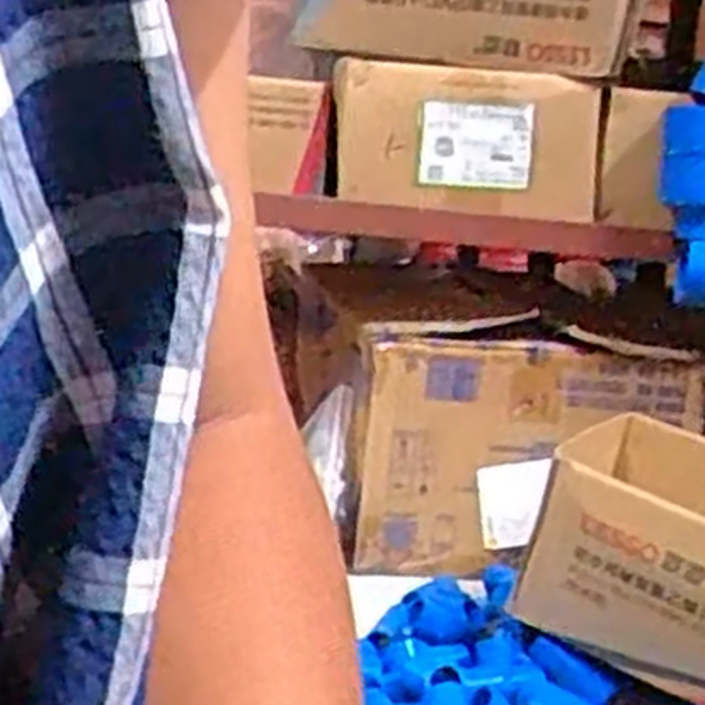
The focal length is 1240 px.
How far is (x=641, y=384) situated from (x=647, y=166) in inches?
7.82

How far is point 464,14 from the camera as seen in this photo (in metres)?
1.054

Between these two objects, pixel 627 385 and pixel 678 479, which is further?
pixel 627 385

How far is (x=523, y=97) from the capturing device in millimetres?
1034

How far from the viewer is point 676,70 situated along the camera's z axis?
4.450 ft

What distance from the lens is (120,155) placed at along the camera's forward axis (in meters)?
0.193

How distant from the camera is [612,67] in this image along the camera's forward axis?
103.8 centimetres

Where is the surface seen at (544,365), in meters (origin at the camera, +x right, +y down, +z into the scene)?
(0.172, 0.011, 1.108)

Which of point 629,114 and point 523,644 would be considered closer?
point 523,644

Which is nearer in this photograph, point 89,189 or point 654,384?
point 89,189

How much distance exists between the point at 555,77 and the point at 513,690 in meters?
0.503

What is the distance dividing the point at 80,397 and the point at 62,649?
4.4 centimetres

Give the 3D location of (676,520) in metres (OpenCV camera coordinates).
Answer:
(0.213, 0.110, 0.806)

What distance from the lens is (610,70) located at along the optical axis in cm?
104.3

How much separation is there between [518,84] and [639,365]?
27.9 centimetres

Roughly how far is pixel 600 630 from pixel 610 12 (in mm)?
511

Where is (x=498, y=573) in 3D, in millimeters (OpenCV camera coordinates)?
(125, 189, 1062)

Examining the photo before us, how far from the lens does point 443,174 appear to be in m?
1.049

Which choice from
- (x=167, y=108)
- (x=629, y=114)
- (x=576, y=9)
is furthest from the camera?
(x=629, y=114)

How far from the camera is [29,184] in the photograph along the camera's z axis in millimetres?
191

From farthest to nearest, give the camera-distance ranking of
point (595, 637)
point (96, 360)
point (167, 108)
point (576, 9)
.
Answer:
point (576, 9), point (595, 637), point (96, 360), point (167, 108)

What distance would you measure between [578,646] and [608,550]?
0.078m

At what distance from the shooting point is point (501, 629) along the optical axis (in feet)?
2.939
